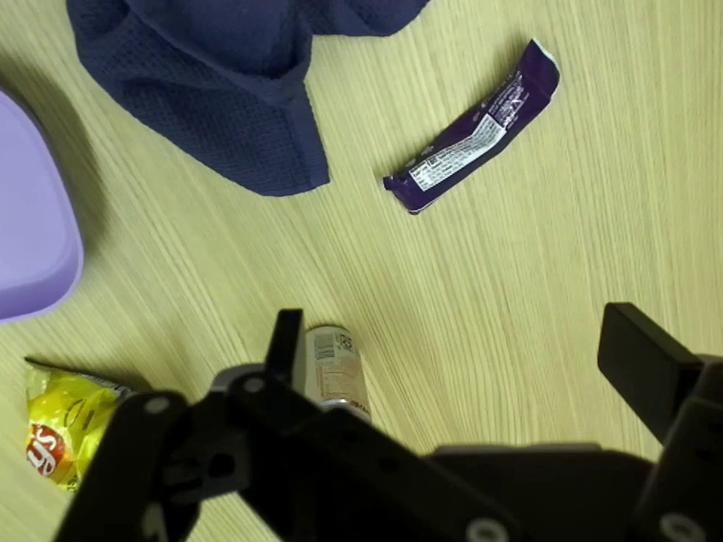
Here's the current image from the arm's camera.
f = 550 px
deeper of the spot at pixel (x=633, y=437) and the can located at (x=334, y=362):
spot at pixel (x=633, y=437)
